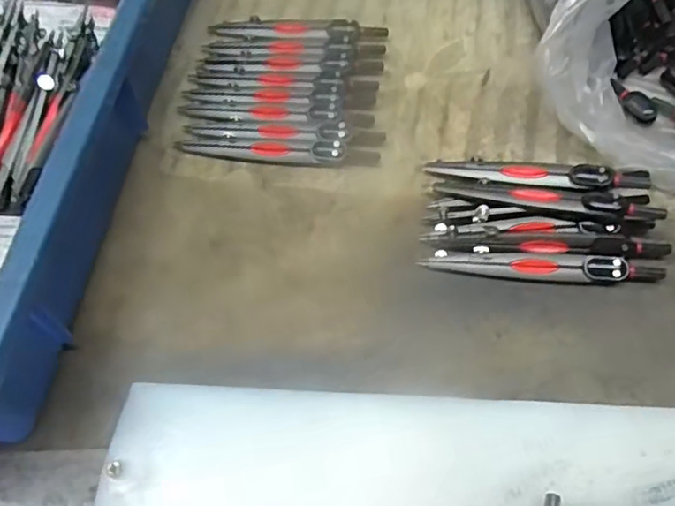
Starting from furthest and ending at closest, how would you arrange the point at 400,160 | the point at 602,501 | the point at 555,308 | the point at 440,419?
1. the point at 400,160
2. the point at 555,308
3. the point at 440,419
4. the point at 602,501

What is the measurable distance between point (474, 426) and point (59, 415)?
0.212 meters

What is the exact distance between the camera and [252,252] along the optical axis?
35.5 cm

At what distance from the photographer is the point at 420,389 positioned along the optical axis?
11.87 inches

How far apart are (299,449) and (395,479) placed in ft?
0.155

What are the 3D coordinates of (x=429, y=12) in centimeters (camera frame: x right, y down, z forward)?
(7.0, -18.2, 45.4)

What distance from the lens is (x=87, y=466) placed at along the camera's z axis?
29.6 cm

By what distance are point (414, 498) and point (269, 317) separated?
12.2cm

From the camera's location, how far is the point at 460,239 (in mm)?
339

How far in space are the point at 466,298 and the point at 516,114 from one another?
147mm

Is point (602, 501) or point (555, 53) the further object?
point (555, 53)

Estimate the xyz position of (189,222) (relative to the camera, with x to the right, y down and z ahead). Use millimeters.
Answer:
(-90, -18, 367)

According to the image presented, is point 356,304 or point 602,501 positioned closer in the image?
point 602,501

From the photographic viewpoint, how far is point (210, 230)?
0.364 m

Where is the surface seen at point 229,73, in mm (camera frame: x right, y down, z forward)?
(-76, -126, 424)

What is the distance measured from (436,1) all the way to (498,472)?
0.350 m

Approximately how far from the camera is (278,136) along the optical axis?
391 millimetres

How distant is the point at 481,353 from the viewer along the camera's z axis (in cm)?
30.9

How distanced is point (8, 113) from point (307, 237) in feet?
0.632

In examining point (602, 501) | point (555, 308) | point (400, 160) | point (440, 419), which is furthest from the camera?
point (400, 160)

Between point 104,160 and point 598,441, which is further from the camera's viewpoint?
point 104,160

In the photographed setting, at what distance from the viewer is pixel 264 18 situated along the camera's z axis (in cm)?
46.2

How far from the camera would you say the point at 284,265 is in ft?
1.146
